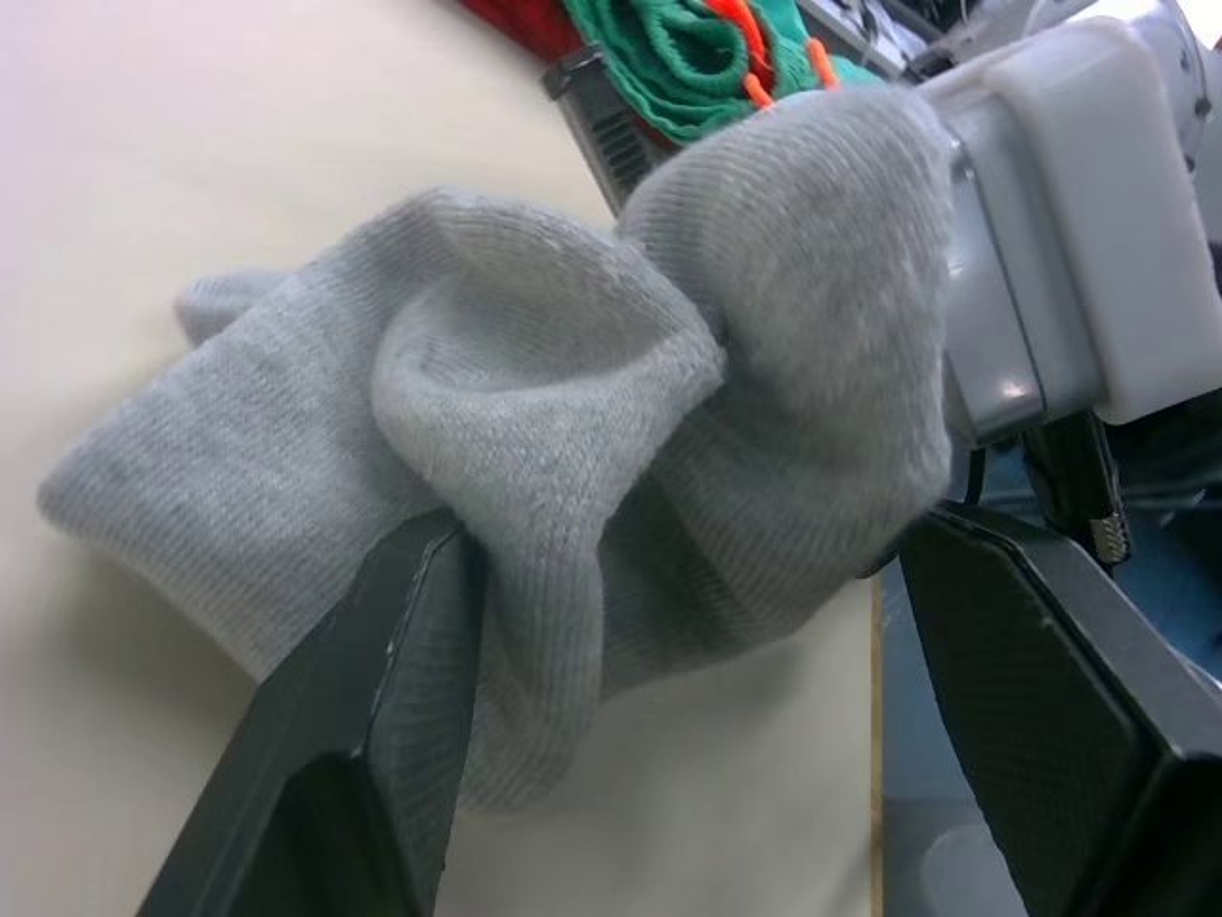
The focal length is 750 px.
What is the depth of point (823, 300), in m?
0.076
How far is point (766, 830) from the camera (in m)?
0.150
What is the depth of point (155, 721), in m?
0.100
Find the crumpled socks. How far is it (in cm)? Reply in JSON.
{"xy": [554, 459], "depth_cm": 7.8}
